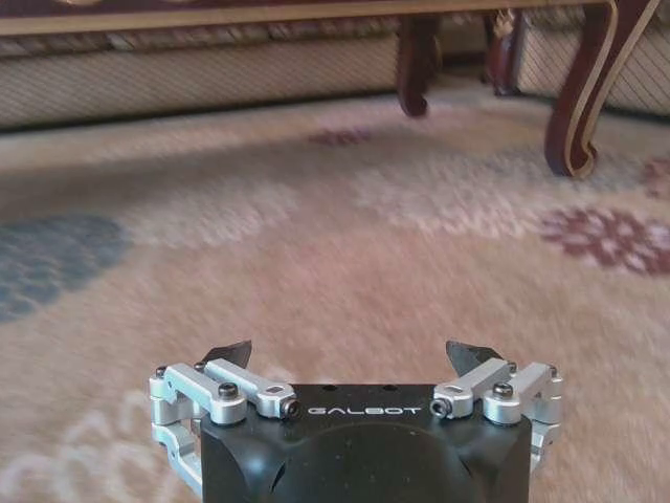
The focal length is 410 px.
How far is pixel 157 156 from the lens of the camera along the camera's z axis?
114.5 cm

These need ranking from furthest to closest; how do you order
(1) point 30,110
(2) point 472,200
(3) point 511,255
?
(1) point 30,110
(2) point 472,200
(3) point 511,255

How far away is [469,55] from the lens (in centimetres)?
219.5

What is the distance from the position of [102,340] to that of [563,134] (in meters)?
0.84

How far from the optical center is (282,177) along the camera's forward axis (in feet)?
3.01

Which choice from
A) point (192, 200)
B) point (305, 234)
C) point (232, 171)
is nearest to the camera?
point (305, 234)

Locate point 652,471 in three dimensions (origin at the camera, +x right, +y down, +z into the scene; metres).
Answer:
(0.233, 0.157, 0.295)

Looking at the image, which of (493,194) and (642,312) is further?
(493,194)

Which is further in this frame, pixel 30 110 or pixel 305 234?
pixel 30 110

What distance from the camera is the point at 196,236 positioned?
67.7 cm

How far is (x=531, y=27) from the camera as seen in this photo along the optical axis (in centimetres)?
143.8

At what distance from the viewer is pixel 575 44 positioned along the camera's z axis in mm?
1305

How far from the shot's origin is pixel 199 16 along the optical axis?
0.52 metres

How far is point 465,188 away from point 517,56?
1053 mm

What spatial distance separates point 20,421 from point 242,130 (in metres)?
1.17

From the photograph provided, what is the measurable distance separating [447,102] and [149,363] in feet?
5.10

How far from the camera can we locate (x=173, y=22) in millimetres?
512

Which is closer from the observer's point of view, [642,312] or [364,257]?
[642,312]

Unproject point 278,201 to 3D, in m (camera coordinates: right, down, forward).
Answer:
(-0.098, -0.101, 0.790)

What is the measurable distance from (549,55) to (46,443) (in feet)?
5.51

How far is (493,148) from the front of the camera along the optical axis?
102.9 cm

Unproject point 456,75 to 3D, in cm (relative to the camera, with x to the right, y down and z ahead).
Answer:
(68.8, -96.8, 221.1)

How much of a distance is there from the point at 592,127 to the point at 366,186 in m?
0.45
